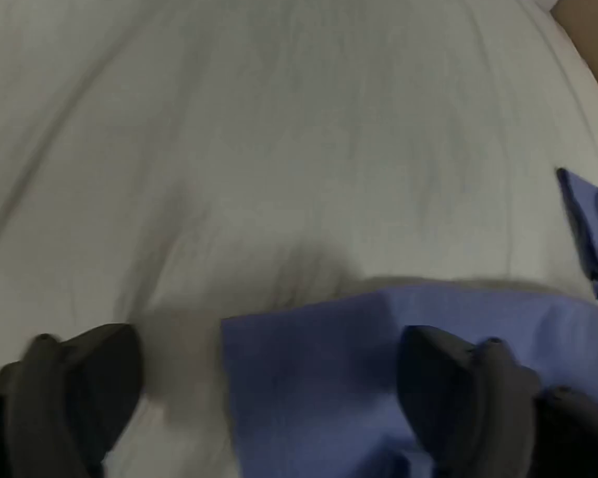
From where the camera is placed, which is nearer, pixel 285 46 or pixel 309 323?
pixel 309 323

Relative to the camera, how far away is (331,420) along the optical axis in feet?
0.320

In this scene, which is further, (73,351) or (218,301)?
(218,301)

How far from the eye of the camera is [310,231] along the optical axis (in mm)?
119

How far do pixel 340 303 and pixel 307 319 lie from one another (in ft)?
0.047

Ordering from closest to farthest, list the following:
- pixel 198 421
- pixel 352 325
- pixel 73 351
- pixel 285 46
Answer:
pixel 73 351 < pixel 198 421 < pixel 352 325 < pixel 285 46

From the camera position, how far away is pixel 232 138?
12.2 cm

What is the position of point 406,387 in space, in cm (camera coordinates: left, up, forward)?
(-3.8, -5.3, 9.4)

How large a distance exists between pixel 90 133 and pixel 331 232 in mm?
117

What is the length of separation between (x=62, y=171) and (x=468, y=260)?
0.639ft

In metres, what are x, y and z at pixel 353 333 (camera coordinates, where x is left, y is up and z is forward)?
(-0.021, -0.036, 0.109)

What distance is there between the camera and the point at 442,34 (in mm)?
199

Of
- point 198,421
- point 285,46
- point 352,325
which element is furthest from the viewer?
point 285,46

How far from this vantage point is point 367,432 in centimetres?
9.9

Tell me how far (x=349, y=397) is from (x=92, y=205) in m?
0.124

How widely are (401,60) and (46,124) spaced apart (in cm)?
21.7

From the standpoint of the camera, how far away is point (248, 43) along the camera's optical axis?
0.142m

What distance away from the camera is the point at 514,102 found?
0.197 metres

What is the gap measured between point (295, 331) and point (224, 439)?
0.158ft

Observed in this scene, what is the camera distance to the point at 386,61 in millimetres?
164

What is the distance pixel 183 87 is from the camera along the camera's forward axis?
12.4cm

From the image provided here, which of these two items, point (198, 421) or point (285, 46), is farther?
point (285, 46)

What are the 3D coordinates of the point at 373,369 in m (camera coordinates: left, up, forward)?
(-0.029, -0.050, 0.105)
